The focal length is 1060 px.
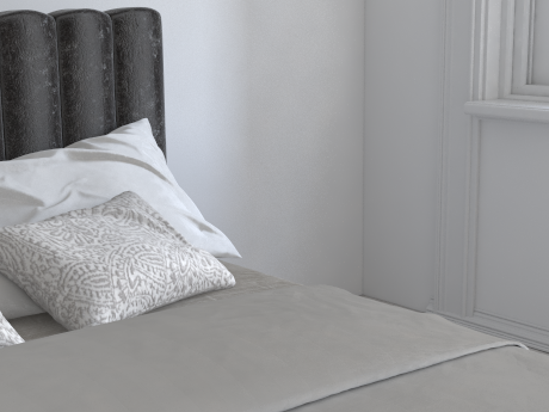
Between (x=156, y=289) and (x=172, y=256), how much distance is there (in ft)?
0.36

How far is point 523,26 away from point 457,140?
44 centimetres

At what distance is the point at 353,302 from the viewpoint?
7.27 feet

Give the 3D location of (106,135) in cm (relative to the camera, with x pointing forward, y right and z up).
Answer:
(276, -44, 18)

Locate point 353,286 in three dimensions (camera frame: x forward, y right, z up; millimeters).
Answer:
(4281, 319, -323)

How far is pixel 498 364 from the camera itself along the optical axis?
189 cm

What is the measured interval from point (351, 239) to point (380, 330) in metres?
2.28

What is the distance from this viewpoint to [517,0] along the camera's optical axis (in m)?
3.67

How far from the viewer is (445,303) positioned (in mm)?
3945

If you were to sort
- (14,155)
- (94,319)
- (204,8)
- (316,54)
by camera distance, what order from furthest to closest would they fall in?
1. (316,54)
2. (204,8)
3. (14,155)
4. (94,319)

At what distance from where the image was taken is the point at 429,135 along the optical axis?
3931mm

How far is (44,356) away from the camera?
5.67 ft

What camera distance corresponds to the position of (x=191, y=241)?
2.68 metres

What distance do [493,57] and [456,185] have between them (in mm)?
466

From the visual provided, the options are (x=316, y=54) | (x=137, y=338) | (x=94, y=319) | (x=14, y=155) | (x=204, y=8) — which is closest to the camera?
(x=137, y=338)

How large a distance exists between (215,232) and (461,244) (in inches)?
54.0

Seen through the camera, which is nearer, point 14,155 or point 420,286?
point 14,155

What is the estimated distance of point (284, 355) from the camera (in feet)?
5.83

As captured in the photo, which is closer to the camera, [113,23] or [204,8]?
[113,23]

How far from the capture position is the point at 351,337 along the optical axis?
189cm

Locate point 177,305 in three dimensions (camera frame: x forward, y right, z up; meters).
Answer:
(2.32, -0.21, -0.22)

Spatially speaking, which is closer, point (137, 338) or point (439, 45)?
point (137, 338)

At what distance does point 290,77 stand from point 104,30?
121 centimetres
